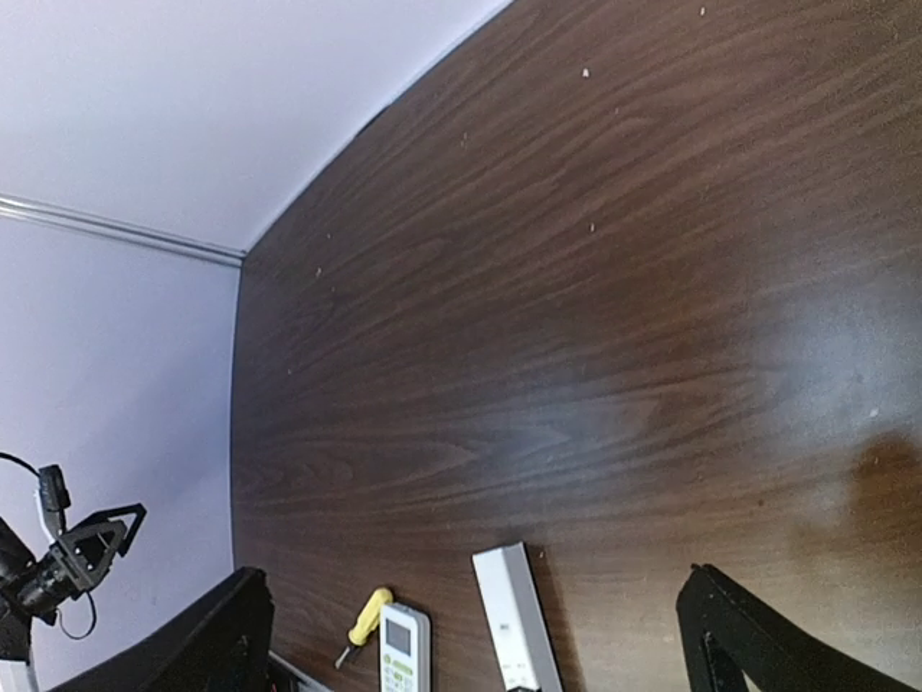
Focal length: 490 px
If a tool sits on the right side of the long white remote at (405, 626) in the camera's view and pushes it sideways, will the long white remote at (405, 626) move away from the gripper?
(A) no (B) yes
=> (B) yes
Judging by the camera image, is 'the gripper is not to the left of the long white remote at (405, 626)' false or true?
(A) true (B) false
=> (A) true
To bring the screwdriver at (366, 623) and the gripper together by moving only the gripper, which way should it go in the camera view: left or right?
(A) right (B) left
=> (B) left
